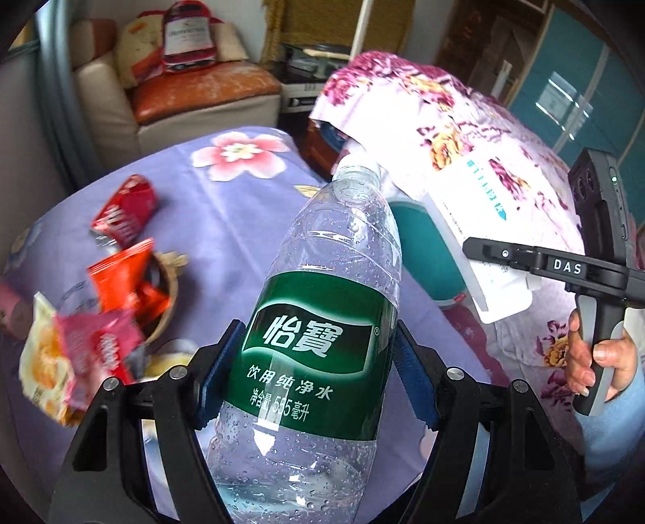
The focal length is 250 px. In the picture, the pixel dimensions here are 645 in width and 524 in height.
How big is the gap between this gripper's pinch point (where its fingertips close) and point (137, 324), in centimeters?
14.8

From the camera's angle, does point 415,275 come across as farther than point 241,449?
Yes

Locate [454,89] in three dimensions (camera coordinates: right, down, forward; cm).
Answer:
(56.1, -69.9, 69.8)

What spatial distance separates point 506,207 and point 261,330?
0.193m

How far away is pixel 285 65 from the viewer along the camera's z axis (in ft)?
4.335

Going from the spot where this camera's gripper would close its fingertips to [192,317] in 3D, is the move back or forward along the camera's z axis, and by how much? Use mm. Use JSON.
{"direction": "forward", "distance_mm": 90}

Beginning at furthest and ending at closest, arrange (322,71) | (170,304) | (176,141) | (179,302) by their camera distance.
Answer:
(322,71), (176,141), (179,302), (170,304)

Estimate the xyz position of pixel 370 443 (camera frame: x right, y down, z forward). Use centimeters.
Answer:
(2.0, 6.5, 7.0)

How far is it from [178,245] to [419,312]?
0.295 meters

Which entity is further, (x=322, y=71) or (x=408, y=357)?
(x=322, y=71)

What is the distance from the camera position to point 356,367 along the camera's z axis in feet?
0.253

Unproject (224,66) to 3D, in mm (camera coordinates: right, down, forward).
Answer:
(-446, -958, 864)

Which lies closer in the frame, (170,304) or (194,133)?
(170,304)

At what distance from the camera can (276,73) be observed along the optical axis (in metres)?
1.256

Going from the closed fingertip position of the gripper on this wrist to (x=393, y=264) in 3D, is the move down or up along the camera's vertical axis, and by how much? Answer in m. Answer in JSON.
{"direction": "up", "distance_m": 0.034}

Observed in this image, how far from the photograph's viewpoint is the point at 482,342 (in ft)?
1.749

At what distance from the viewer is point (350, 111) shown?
58.5 cm

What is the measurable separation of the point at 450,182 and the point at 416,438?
246 millimetres

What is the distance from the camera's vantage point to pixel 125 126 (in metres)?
0.604

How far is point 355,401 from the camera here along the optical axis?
0.072 meters

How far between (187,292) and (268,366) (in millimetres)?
198

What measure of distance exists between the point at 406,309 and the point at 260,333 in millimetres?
226

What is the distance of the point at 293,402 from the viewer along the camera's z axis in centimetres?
6.7

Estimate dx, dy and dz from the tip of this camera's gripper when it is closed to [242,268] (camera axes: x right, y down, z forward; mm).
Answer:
(-79, -28, 130)

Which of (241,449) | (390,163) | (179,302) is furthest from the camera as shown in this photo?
(390,163)

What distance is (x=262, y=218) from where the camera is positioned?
298 millimetres

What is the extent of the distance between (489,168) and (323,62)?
1.513 meters
